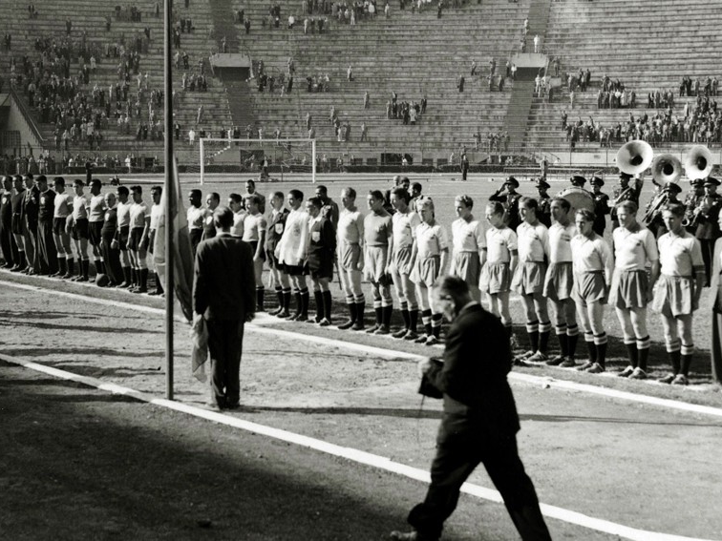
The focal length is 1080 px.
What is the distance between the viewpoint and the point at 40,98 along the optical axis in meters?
61.5

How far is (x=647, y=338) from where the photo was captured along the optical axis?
41.8 ft

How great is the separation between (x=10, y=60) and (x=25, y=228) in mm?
43568

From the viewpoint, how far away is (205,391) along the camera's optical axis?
39.9ft

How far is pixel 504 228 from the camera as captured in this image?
552 inches

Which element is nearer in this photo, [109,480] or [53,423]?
[109,480]

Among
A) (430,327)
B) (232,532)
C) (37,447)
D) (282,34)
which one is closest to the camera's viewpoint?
(232,532)

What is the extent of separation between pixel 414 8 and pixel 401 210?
56456mm

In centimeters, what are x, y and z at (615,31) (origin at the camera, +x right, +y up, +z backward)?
(1515, 1427, -6407)

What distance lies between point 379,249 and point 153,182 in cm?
3672

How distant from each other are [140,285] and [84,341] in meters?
5.11

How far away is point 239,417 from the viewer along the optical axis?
10.9 meters

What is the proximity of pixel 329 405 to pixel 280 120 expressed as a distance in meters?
52.6

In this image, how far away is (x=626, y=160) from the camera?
1080 inches

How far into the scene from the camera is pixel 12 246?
24.3 meters

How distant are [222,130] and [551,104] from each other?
18.9 m

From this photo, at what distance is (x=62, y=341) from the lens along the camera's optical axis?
607 inches

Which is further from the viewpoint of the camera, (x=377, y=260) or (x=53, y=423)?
(x=377, y=260)

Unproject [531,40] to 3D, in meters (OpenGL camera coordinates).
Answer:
(10.41, 14.06, -65.90)

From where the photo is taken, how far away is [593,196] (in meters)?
18.9

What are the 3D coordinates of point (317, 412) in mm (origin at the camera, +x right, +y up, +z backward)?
(-448, -1469, -11198)

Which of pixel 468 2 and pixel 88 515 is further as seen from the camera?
pixel 468 2

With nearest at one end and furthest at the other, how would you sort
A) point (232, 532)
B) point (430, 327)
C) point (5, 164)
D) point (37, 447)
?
point (232, 532)
point (37, 447)
point (430, 327)
point (5, 164)
